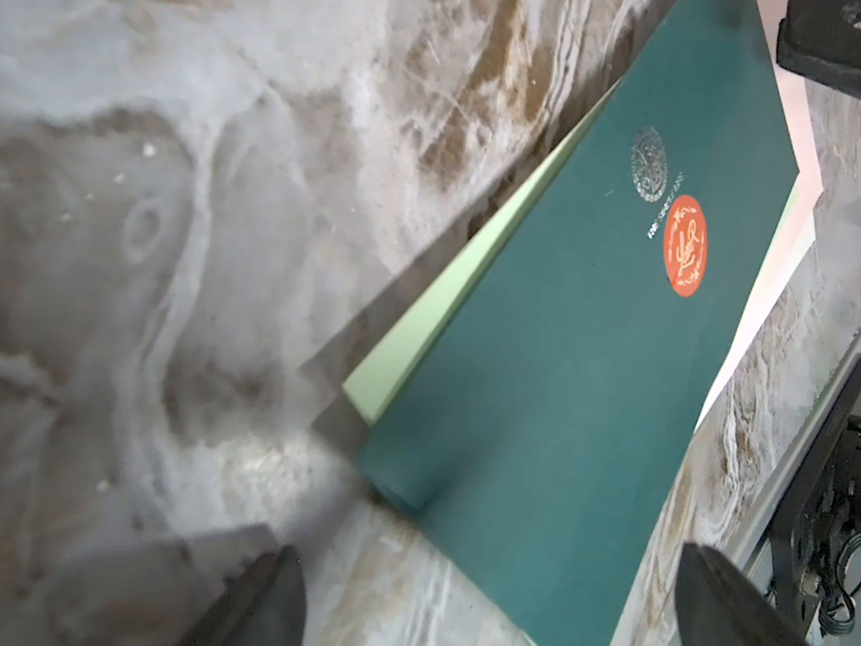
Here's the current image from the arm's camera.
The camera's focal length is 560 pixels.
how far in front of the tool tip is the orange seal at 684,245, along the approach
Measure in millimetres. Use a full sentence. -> To be level with the orange seal at 684,245, the gripper must still advance 104 millimetres.
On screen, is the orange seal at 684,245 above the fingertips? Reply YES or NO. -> YES.
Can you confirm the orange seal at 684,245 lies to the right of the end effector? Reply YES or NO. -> YES.
